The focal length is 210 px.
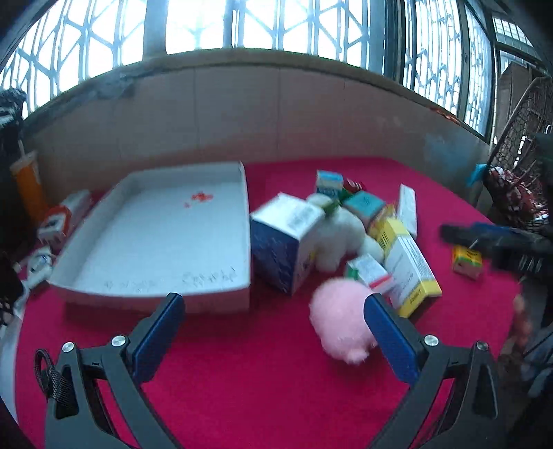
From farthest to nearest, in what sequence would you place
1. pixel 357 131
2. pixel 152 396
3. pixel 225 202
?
pixel 357 131, pixel 225 202, pixel 152 396

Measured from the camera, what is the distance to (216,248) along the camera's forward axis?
10.30 inches

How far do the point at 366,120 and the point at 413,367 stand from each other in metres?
0.686

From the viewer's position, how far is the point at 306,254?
189 mm

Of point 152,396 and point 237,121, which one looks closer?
point 152,396

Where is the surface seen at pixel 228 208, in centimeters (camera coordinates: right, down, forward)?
(-7.4, -4.1, 34.0)

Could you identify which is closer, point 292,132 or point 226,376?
point 226,376

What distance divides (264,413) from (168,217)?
301mm

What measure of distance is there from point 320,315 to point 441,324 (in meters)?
0.154

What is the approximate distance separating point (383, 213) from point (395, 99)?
0.562 metres

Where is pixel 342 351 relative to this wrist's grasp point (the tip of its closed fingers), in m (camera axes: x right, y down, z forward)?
(0.052, 0.056, 0.008)

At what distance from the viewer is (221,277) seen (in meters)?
0.226

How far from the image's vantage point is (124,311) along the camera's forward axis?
0.559ft

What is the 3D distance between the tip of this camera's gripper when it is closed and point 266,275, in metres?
0.079

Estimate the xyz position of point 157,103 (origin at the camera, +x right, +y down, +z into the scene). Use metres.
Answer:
(-0.253, -0.280, 0.343)

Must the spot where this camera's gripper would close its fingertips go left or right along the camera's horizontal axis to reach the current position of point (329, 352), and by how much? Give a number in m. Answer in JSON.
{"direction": "right", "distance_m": 0.044}

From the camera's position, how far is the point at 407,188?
0.342 metres

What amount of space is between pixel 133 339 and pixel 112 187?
50.0cm

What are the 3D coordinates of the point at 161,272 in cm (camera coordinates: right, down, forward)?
(-13.4, 4.6, 22.3)

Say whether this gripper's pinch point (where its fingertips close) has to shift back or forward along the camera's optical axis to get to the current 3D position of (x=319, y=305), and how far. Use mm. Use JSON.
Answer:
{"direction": "forward", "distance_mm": 37}

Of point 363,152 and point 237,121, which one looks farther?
point 363,152

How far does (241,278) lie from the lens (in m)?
0.227

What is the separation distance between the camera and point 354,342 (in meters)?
0.138

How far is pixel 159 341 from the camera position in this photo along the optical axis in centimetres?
7.4

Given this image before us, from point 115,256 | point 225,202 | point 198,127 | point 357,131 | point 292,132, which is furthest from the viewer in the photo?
point 357,131

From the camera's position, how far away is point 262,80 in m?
0.401

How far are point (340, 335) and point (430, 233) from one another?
0.941 ft
